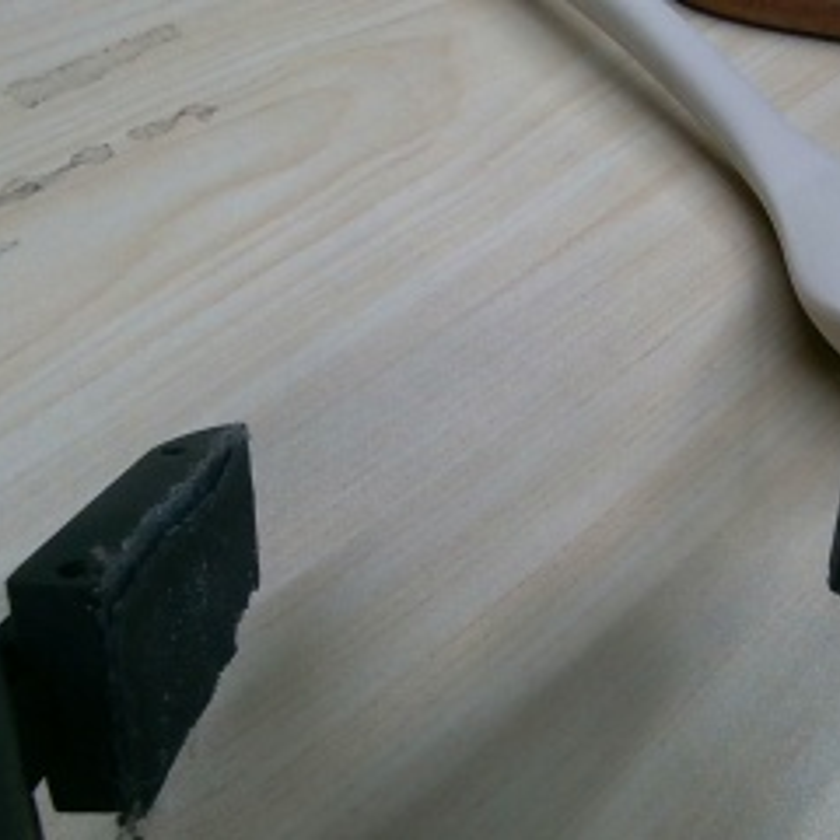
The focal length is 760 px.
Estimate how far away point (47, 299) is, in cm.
13.5
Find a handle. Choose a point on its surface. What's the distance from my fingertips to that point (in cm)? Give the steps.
Where the fingertips would meet: at (544, 470), depth ≈ 11.4 cm
Handle: at (771, 152), depth ≈ 16.0 cm
Forward = object depth − fingertip depth = 16.0 − 11.4 = 4.6 cm
Right of the fingertips ≈ 5.2 cm
Down from the fingertips ≈ -6.4 cm
Total distance = √(forward² + right² + down²) = √(4.6² + 5.2² + (-6.4)²) = 9.4 cm
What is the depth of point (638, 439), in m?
0.136
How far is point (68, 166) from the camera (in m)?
0.149
